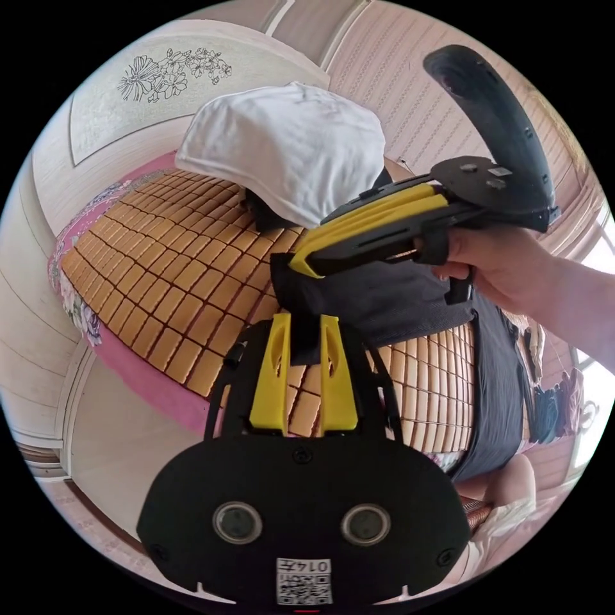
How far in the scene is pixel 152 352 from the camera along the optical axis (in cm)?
15.5

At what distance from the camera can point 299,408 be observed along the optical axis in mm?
179

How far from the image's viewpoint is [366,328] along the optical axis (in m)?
0.25

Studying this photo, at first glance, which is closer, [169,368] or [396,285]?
[169,368]

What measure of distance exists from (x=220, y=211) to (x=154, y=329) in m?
0.24

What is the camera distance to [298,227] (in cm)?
31.6

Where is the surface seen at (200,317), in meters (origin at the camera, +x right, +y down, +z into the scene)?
(-0.131, 0.005, 0.191)

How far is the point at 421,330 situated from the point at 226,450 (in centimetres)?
33.6

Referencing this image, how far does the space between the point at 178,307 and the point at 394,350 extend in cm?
30.8

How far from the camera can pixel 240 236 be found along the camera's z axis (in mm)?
263

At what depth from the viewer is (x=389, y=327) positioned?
0.26 m

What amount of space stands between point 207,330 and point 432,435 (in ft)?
1.18

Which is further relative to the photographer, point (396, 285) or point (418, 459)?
point (396, 285)

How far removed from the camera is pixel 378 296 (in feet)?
0.92

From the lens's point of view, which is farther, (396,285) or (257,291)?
(396,285)

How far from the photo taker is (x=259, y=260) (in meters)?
0.26

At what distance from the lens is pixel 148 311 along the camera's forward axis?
17.0cm

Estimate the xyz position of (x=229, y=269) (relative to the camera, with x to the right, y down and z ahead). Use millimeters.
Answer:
(-113, -61, 233)

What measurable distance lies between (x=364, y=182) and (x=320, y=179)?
62mm

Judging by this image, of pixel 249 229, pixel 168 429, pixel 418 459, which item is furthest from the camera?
pixel 249 229

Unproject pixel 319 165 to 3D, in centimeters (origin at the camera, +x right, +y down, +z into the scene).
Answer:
(1.2, -18.8, 18.5)

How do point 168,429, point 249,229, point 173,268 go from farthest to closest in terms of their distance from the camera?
point 249,229
point 173,268
point 168,429

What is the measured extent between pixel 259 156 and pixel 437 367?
434 millimetres
